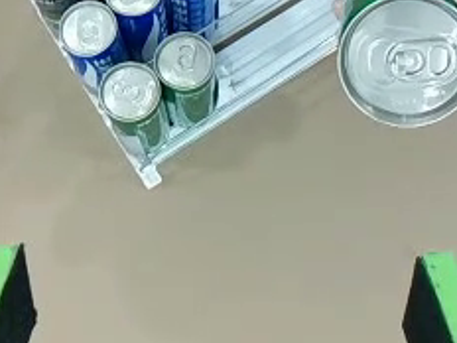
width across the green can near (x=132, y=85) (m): 0.046
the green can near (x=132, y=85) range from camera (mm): 590
